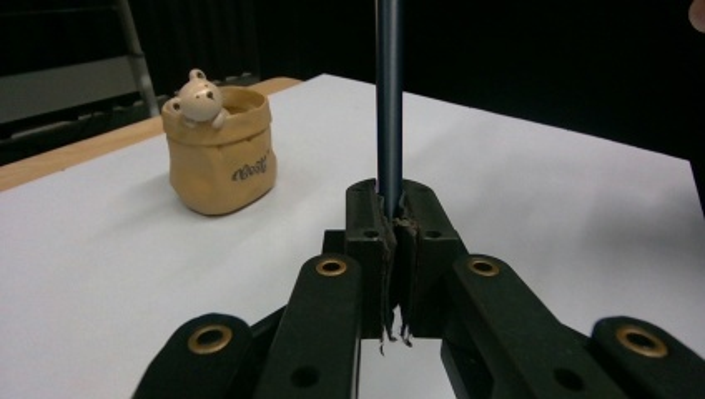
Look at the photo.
I'm trying to figure out if pixel 436,160 or pixel 574,261 is closer to the camera. Which?
pixel 574,261
Has pixel 521,152 got more than 38in of space between it and the camera? True or false?
false
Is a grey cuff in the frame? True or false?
false
